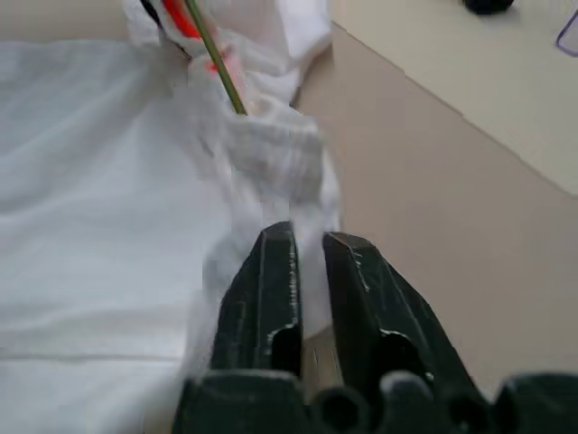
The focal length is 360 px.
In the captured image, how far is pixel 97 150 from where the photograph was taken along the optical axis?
180mm

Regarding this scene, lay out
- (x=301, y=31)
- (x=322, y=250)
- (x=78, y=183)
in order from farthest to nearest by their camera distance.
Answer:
(x=301, y=31)
(x=78, y=183)
(x=322, y=250)

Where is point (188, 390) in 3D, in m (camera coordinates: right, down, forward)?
(-0.014, 0.025, 0.052)

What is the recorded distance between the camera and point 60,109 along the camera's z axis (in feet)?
0.633

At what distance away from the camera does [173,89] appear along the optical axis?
0.210 m

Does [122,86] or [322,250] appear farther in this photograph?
[122,86]

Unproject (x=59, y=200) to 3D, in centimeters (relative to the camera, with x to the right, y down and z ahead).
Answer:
(-10.3, -0.7, 16.2)

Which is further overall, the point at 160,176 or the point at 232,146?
the point at 160,176

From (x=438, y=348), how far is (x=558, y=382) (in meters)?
0.016

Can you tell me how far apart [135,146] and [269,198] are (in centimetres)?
10.3

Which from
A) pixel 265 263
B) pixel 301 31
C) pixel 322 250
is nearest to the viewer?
pixel 265 263

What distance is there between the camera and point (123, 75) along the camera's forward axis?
0.689ft

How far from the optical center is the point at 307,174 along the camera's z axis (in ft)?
0.375

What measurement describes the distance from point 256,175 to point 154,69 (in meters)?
0.138

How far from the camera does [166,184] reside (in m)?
0.174

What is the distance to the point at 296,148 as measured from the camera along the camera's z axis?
114 millimetres

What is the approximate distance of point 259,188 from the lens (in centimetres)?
12.4

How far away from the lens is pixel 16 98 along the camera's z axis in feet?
0.691

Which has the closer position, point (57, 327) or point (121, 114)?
point (57, 327)

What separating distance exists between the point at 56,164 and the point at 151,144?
4.5cm

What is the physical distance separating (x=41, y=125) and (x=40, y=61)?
63 millimetres

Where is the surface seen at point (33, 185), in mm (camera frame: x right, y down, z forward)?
(-117, -14, 164)

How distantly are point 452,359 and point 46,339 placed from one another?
13.9cm
